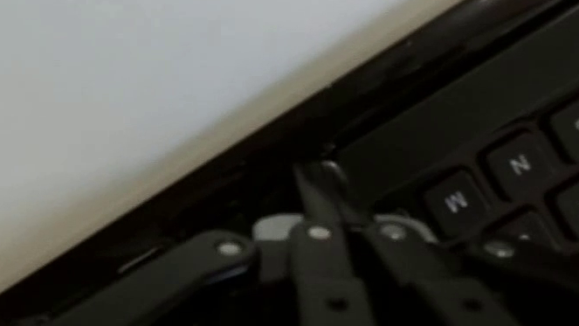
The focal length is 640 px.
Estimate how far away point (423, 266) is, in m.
0.115
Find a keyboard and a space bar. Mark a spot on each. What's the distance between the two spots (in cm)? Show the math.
Keyboard: pixel (544, 125), depth ≈ 16.6 cm
Space bar: pixel (552, 61), depth ≈ 16.3 cm
Difference across the image ≈ 1.6 cm
Depth difference = 16.6 − 16.3 = 0.3 cm
Straight-line distance = √(difference across the image² + depth difference²) = √(1.6² + 0.3²) = 1.6 cm
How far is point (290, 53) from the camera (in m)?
0.177
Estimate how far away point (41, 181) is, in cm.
18.4
